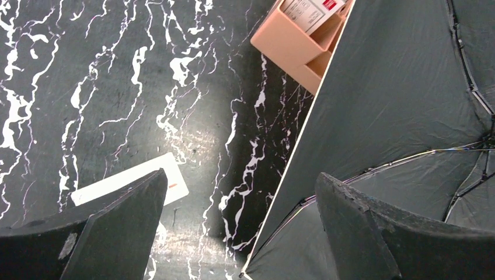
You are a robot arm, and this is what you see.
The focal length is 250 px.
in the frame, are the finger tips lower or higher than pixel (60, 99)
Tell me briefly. The finger tips are lower in the frame.
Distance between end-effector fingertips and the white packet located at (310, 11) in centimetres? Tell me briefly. approx 25.8 centimetres
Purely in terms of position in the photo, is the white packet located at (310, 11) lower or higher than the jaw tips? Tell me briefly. The white packet located at (310, 11) is higher in the photo.
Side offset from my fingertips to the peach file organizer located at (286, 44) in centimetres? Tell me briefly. Maybe 6.3 centimetres right.
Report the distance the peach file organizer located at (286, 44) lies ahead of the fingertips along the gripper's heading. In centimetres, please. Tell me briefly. 24.9 centimetres.
